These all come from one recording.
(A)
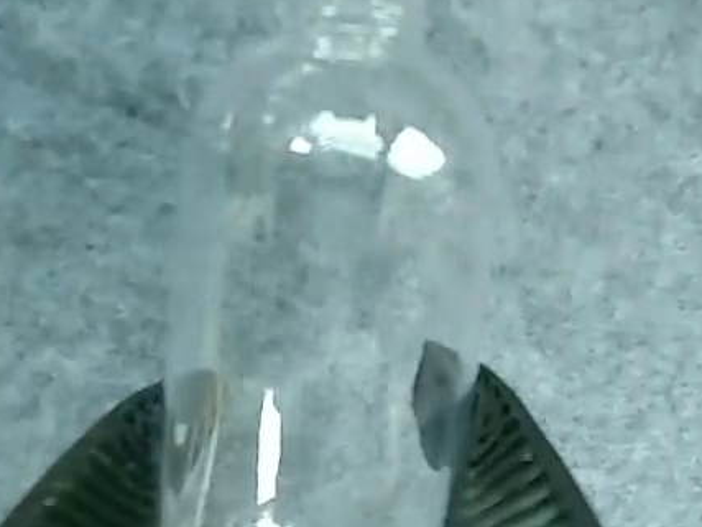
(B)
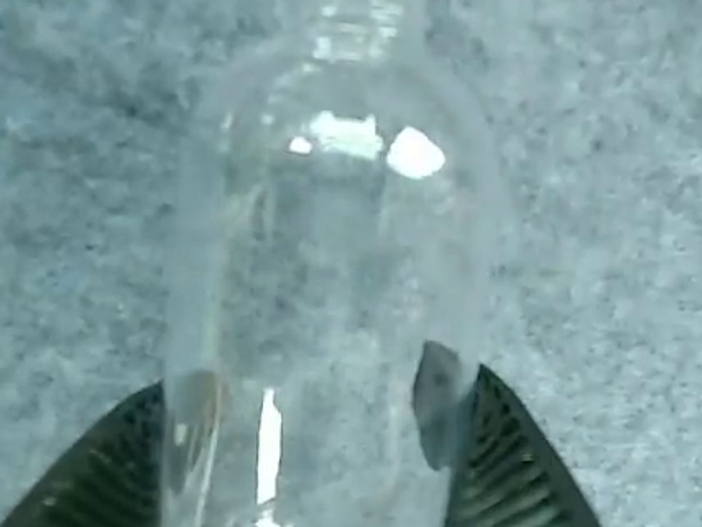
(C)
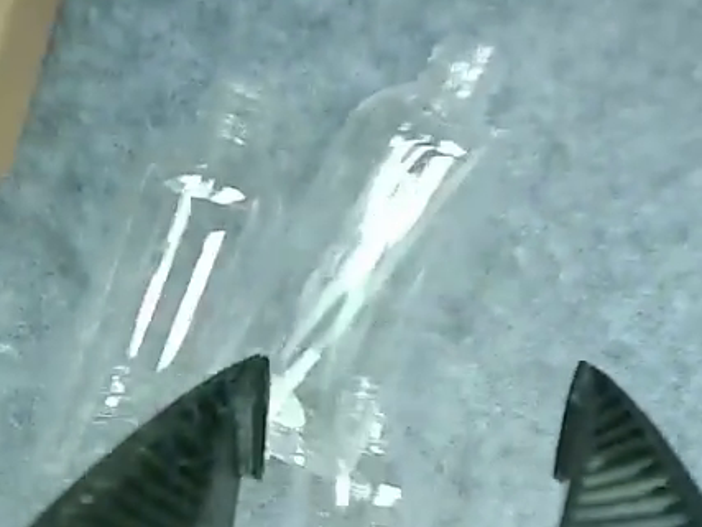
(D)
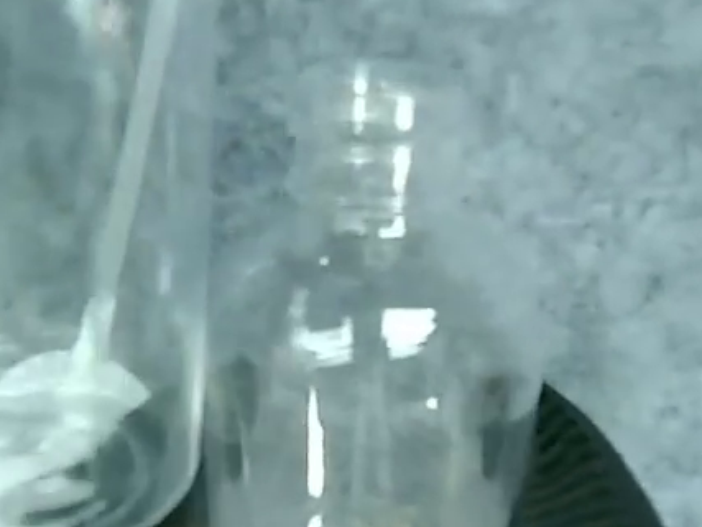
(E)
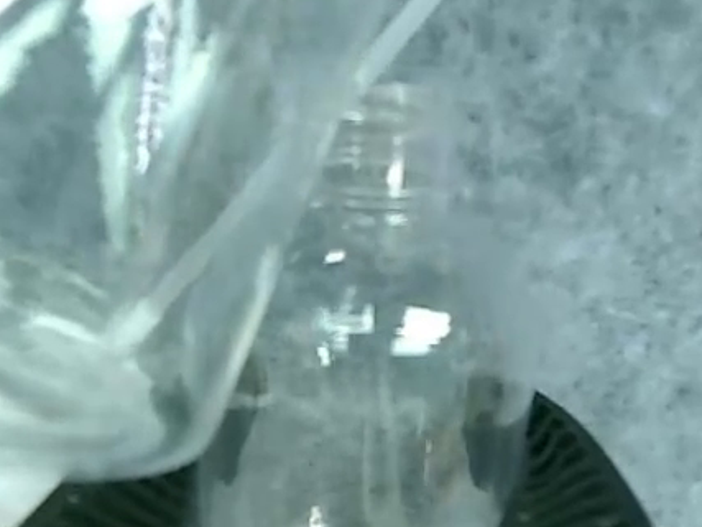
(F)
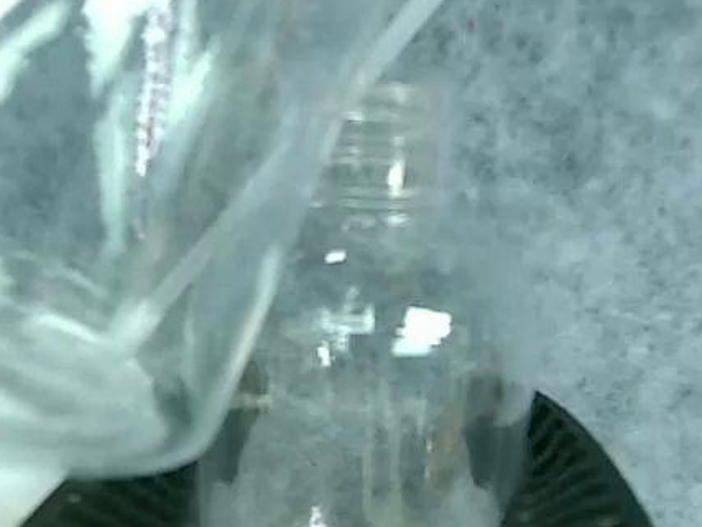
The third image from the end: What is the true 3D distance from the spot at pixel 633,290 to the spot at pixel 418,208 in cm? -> 3.7
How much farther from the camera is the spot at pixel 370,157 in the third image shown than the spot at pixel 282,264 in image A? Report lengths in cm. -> 9.5
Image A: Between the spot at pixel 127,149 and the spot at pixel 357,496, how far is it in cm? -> 6.7
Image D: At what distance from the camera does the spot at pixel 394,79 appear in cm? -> 10.7
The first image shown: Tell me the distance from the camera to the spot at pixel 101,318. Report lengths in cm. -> 11.7
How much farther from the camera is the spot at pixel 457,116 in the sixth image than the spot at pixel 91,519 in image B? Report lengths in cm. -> 2.1
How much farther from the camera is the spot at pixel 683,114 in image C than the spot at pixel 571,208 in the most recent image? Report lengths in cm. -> 9.7
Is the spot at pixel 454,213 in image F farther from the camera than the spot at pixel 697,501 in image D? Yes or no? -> no
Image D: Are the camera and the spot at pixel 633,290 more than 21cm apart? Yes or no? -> no
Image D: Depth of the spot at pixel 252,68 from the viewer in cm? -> 10.4
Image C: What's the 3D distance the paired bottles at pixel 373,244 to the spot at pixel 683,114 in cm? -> 9.5
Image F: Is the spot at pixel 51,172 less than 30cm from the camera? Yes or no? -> yes
